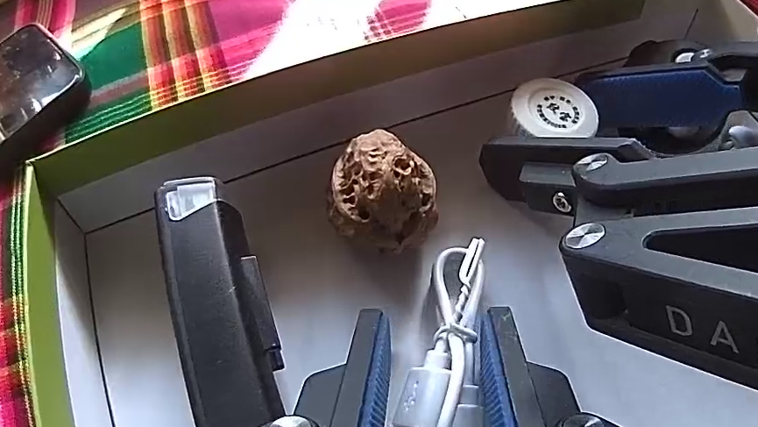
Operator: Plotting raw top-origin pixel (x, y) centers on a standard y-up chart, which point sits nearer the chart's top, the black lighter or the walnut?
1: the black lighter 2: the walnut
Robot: 1
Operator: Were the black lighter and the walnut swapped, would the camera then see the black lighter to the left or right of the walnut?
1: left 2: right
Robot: 2
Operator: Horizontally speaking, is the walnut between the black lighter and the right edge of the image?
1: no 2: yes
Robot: 2
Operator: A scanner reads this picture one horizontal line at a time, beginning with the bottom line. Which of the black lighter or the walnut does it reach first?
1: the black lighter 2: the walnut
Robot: 1
